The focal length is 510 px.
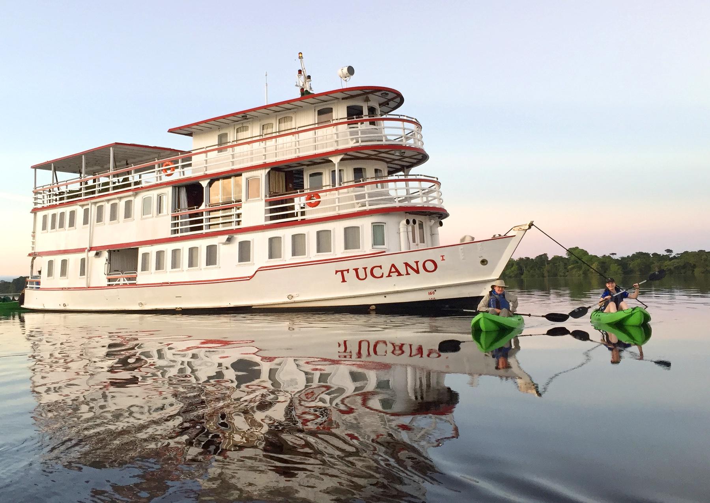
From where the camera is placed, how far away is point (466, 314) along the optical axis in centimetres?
1748

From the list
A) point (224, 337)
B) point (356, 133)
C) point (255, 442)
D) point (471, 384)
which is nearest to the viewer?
point (255, 442)

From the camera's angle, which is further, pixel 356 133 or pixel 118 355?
pixel 356 133

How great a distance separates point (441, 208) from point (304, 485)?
586 inches

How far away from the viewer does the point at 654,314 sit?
1798 centimetres

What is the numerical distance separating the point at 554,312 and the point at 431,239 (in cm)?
520

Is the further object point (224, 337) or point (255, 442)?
point (224, 337)

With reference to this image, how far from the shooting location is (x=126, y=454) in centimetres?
445

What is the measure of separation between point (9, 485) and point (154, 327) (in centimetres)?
1246

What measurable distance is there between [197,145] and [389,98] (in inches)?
344

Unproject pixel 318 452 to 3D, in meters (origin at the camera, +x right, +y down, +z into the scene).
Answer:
(-0.32, 1.73, 4.36)

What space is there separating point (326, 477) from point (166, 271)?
1949 centimetres

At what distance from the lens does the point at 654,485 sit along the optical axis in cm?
372

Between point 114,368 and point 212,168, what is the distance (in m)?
13.9

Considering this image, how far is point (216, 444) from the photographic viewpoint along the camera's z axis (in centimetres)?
464

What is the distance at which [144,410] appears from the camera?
229 inches

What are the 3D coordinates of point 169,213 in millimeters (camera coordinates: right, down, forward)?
(-8012, -1630, 22000)

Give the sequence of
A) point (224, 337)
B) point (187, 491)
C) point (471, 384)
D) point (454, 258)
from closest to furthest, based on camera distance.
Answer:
point (187, 491) < point (471, 384) < point (224, 337) < point (454, 258)

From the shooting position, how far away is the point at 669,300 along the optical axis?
24.5 m

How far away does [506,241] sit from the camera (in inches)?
604

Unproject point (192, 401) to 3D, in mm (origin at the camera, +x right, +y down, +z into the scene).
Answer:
(-1962, 1815, 6133)

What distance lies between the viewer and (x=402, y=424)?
5109 mm

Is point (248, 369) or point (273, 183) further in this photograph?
point (273, 183)
